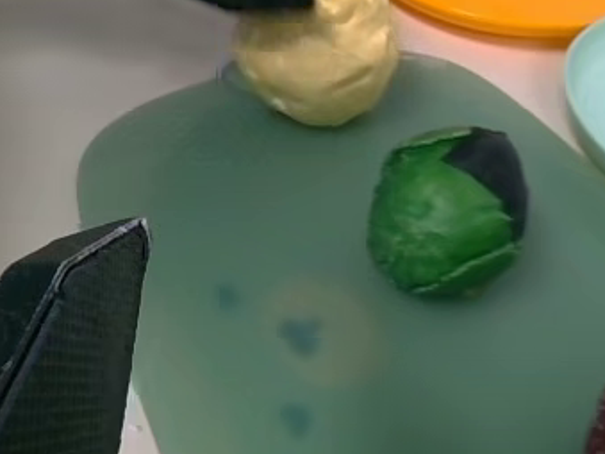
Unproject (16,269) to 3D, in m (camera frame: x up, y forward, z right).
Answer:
(-0.004, 0.077, -0.031)

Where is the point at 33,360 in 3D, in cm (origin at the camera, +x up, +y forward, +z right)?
(-1.2, 6.6, -2.5)

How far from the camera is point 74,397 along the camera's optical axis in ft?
0.243

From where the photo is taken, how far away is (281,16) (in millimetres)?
280

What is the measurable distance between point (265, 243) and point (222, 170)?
4.7 cm

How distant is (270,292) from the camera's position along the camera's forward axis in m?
0.260

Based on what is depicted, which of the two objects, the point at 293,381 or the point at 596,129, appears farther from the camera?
the point at 596,129

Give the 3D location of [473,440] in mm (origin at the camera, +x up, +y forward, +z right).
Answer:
(-66, 218, 53)

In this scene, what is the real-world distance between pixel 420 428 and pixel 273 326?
0.061 m

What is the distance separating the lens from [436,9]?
0.387 m

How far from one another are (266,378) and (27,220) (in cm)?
12.3

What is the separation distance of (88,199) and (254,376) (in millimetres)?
112

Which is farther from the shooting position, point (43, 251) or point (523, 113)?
point (523, 113)

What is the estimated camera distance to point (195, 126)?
1.080 feet

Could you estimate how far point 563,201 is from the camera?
0.963ft

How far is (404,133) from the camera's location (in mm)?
326

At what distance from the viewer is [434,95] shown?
34.8 cm

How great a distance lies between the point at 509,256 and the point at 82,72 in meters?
0.237

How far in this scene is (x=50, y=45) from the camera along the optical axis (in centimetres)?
37.7

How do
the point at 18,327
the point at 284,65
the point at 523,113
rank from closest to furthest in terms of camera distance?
1. the point at 18,327
2. the point at 284,65
3. the point at 523,113

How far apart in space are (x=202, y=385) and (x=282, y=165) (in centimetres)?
11.3

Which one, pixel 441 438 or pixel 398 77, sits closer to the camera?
pixel 441 438

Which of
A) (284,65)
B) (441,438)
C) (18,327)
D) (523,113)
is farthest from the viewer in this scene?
(523,113)
